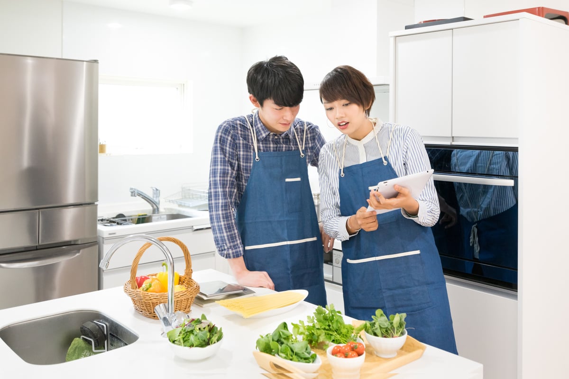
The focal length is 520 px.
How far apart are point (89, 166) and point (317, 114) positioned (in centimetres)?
167

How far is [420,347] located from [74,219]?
229 centimetres

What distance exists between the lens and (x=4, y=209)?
2.70m

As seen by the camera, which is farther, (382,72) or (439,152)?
(382,72)

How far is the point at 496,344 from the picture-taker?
88.0 inches

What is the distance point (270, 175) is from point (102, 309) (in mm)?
768

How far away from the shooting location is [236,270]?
191 cm

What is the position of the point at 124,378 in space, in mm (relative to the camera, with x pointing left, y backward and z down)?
(361, -1179, 427)

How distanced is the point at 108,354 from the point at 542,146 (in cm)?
185

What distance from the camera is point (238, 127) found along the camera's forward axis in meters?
2.00

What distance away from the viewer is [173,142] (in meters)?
4.45

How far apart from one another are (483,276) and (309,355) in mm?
1417

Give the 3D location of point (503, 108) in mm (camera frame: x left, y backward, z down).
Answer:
(-901, -2141, -334)

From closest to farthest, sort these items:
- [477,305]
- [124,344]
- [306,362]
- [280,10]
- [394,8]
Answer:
[306,362] < [124,344] < [477,305] < [394,8] < [280,10]

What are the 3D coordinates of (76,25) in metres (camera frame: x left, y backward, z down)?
(1.44, -3.61, -1.14)

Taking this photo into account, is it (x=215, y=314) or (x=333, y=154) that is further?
(x=333, y=154)

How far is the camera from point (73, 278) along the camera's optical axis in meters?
2.99

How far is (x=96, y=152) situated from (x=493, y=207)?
2.16m

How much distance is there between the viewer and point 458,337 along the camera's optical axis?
7.77ft

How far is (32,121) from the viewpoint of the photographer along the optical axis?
9.01ft

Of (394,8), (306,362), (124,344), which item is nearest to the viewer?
(306,362)

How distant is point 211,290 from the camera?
5.73ft

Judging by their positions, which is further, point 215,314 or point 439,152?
point 439,152
